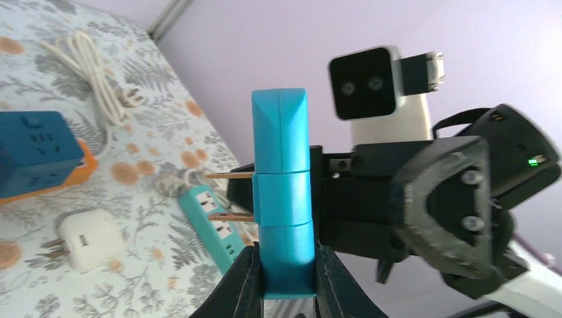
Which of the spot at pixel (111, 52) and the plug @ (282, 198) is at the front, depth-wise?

the plug @ (282, 198)

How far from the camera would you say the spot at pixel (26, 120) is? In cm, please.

26.6 centimetres

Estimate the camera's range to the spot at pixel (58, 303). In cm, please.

28.2 centimetres

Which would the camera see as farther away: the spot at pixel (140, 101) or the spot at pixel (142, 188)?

the spot at pixel (140, 101)

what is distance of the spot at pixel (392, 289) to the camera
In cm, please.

68.9 centimetres

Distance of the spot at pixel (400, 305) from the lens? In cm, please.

68.9 centimetres

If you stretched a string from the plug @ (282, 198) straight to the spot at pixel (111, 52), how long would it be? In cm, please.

63.7 centimetres

